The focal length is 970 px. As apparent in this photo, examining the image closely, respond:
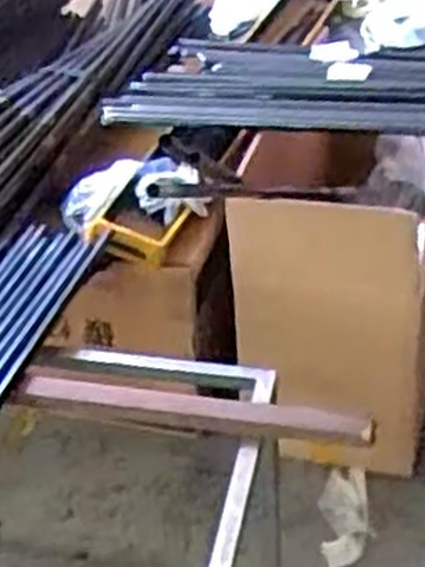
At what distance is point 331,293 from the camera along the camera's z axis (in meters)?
1.658

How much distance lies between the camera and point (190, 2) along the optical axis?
222.0 centimetres

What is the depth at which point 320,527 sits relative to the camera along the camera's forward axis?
1.749 metres

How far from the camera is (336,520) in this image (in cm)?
174.1

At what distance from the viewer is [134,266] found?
171.2cm

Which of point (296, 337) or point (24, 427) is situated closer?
point (296, 337)

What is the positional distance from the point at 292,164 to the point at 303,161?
0.069 ft

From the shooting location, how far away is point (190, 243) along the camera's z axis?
1670mm

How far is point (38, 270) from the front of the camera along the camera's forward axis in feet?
5.289

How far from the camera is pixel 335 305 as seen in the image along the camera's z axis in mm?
1668

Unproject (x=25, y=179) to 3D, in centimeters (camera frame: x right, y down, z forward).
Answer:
(-33.7, -18.7, 174.9)

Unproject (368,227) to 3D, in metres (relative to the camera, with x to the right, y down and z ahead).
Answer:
(0.250, -0.091, 1.557)

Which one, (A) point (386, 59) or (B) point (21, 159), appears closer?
(B) point (21, 159)

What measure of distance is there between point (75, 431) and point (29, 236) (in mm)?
526

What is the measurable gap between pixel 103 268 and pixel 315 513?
56.9 cm

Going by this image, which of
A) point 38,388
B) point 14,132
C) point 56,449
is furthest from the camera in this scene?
point 56,449

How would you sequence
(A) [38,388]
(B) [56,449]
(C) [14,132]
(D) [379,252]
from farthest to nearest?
(B) [56,449] → (C) [14,132] → (D) [379,252] → (A) [38,388]

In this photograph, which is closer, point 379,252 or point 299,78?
point 379,252

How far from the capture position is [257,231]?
160.0cm

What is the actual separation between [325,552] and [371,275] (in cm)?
48.3

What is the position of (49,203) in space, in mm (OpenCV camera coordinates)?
(-278, -137, 1656)

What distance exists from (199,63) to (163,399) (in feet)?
3.124

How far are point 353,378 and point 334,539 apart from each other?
27.2 cm
